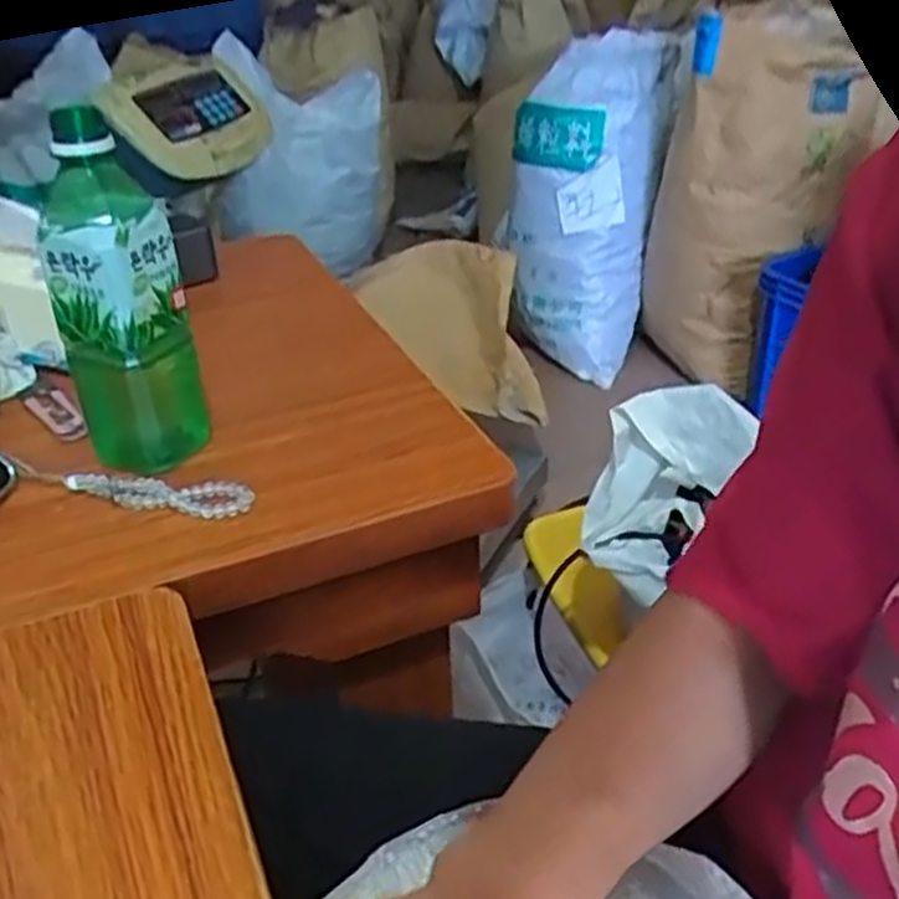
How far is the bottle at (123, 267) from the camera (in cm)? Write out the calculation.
Edge pixels: (77, 104), (154, 474)
True size ≈ 22.3 cm
Size in pixels = √((154 − 77)² + (474 − 104)²) = 378 px
Focal length ≈ 910 px
Distance = focal length × true size / size in pixels = 910 × 22.3 / 378 = 53.7 cm
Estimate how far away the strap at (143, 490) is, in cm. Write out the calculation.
Edge pixels: (9, 472), (254, 502)
True size ≈ 14.5 cm
Size in pixels = √((254 − 9)² + (502 − 472)²) = 247 px
Distance = focal length × true size / size in pixels = 910 × 14.5 / 247 = 53.4 cm
